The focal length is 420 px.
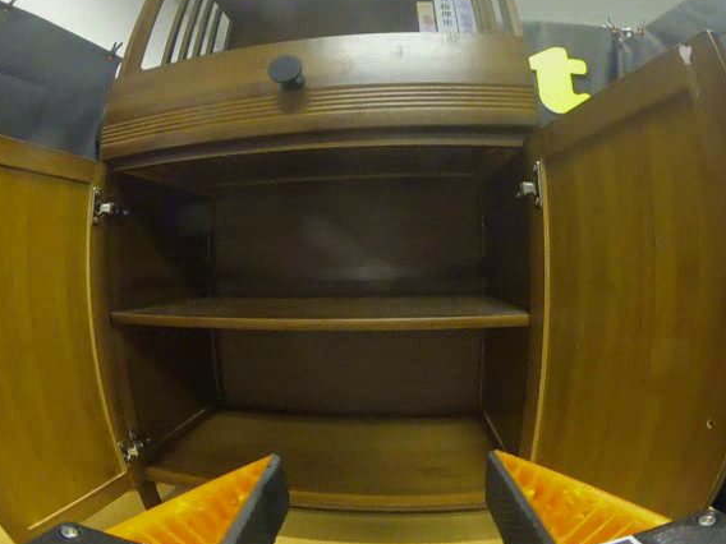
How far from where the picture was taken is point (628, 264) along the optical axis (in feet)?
0.826

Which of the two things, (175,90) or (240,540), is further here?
(175,90)

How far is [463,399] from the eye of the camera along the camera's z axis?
0.750 m

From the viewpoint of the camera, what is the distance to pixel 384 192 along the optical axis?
2.353 feet

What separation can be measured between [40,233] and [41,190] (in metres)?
0.053

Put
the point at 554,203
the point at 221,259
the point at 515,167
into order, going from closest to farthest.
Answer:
the point at 554,203, the point at 515,167, the point at 221,259

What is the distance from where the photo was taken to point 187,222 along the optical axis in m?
0.660

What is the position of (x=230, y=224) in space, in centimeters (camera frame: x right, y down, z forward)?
(-25.3, -10.4, 74.9)

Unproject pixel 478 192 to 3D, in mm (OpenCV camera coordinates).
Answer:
(205, -162, 696)

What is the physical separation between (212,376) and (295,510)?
349mm

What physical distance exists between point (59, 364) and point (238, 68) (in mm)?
456

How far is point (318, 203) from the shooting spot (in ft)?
2.399

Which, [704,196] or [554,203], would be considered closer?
[704,196]

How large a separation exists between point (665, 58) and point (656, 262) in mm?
154

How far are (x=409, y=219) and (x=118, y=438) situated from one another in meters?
0.615

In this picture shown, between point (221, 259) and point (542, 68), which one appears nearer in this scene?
point (221, 259)

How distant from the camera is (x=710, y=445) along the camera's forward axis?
0.147 meters

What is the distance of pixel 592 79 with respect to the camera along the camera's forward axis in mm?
1001

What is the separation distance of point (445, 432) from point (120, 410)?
0.533 meters

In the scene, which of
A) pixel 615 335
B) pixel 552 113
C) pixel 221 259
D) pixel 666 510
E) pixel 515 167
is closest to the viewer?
pixel 666 510

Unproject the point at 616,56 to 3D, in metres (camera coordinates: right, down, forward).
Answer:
(0.827, -0.817, 0.987)

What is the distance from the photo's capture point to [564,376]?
1.151 ft

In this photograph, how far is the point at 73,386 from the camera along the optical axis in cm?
39.0
